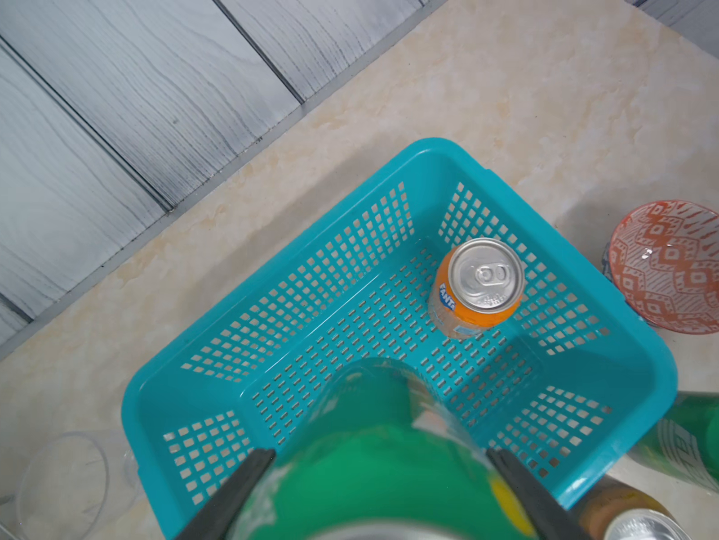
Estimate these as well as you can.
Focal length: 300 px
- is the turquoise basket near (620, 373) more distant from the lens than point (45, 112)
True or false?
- false
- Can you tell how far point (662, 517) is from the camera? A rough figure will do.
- roughly 16 cm
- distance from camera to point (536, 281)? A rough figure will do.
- roughly 24 cm
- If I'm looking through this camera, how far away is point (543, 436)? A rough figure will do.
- roughly 23 cm
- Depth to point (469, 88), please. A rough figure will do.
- roughly 39 cm
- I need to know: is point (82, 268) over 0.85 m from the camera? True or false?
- false
